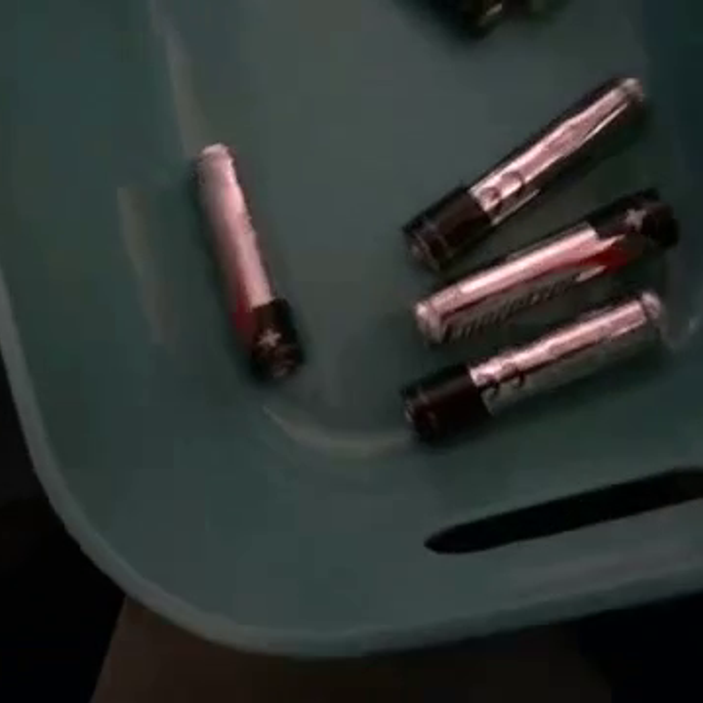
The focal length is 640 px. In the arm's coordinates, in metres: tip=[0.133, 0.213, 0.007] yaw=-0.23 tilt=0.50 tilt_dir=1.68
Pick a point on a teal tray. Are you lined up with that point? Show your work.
Teal tray: at (65, 110)
Spot straight below the gripper: (332, 465)
Offset right in the image ≈ -0.038 m
Offset up in the image ≈ 0.055 m
Image right, in the arm's axes = (cos(yaw), sin(yaw)) = (cos(-0.23), sin(-0.23)) = (0.974, -0.228)
Image up, in the arm's axes = (-sin(yaw), cos(yaw)) = (0.228, 0.974)
Move = offset right × image right + offset up × image up = -0.038 × (0.974, -0.228) + 0.055 × (0.228, 0.974) = (-0.024, 0.062) m
New position = tip + move = (0.133, 0.213) + (-0.024, 0.062) = (0.109, 0.275) m
Length of the move = √((-0.024)² + 0.062²) = 0.066 m
Lined up (within 0.02 m)? 0.066 ≥ 0.02, so no
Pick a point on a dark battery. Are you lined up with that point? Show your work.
Dark battery: at (477, 206)
Spot straight below the gripper: (332, 465)
Offset right in the image ≈ 0.026 m
Offset up in the image ≈ 0.045 m
Image right, in the arm's axes = (cos(yaw), sin(yaw)) = (cos(-0.23), sin(-0.23)) = (0.974, -0.228)
Image up, in the arm's axes = (-sin(yaw), cos(yaw)) = (0.228, 0.974)
Move = offset right × image right + offset up × image up = 0.026 × (0.974, -0.228) + 0.045 × (0.228, 0.974) = (0.036, 0.038) m
New position = tip + move = (0.133, 0.213) + (0.036, 0.038) = (0.169, 0.251) m
Length of the move = √(0.036² + 0.038²) = 0.052 m
Lined up (within 0.02 m)? 0.052 ≥ 0.02, so no
